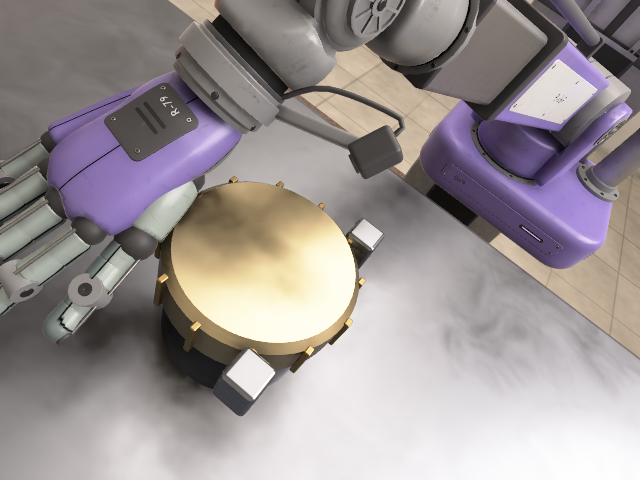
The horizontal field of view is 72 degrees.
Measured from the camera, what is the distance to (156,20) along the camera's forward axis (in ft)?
1.710

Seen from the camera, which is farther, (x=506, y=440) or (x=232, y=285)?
(x=506, y=440)

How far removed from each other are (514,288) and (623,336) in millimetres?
1658

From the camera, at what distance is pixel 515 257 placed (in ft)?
5.914

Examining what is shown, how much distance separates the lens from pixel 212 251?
25.6 centimetres

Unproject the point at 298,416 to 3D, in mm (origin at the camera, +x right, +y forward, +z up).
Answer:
(-15, 315, -125)

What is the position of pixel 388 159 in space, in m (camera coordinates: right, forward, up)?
(0.036, 0.233, 0.042)

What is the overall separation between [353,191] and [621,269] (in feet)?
6.765

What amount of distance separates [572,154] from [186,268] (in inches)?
25.71

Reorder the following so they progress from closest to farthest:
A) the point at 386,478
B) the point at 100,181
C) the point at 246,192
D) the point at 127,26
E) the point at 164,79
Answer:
the point at 100,181 → the point at 164,79 → the point at 246,192 → the point at 386,478 → the point at 127,26

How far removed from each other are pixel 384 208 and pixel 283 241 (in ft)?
0.719

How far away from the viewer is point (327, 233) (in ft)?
0.969

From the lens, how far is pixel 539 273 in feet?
5.901

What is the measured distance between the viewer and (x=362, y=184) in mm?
484

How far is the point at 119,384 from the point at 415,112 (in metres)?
2.106

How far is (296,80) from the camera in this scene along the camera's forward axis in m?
0.235

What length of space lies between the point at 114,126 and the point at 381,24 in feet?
0.494

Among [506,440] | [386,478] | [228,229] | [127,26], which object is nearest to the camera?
[228,229]

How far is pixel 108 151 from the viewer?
226 millimetres

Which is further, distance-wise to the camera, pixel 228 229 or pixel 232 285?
pixel 228 229

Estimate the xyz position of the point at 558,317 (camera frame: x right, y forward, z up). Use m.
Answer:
(0.254, 0.473, -0.083)

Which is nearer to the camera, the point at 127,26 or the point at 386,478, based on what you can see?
the point at 386,478

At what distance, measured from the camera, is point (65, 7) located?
18.79 inches
